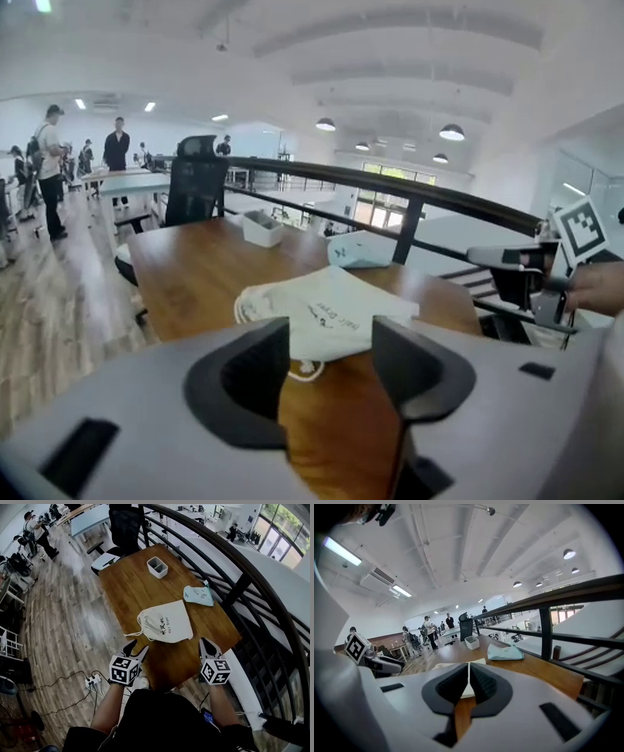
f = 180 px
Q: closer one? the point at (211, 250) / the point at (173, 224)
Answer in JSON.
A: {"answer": "point at (211, 250)"}
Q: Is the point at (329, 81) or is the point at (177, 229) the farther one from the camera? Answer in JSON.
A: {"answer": "point at (329, 81)"}
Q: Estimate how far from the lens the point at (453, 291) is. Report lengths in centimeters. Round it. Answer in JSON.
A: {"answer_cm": 43}
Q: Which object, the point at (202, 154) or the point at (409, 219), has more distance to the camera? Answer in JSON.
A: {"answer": "point at (202, 154)"}
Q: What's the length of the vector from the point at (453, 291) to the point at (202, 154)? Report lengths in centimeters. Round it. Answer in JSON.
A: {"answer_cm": 143}
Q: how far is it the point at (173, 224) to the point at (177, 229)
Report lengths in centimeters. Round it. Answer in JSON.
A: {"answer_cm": 68}
